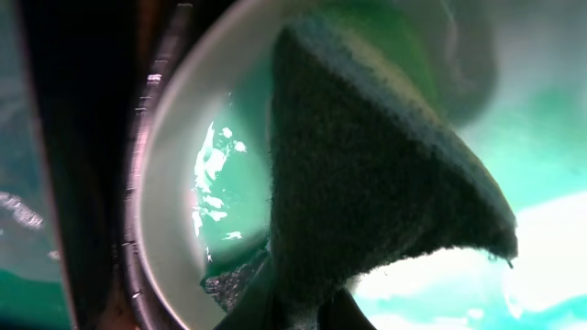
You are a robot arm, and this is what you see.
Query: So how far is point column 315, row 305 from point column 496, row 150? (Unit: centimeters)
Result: 7.0 cm.
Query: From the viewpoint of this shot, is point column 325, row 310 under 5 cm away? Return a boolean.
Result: False
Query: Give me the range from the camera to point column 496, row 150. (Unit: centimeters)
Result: 8.9 cm.
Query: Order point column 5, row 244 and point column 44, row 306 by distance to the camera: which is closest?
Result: Point column 5, row 244.
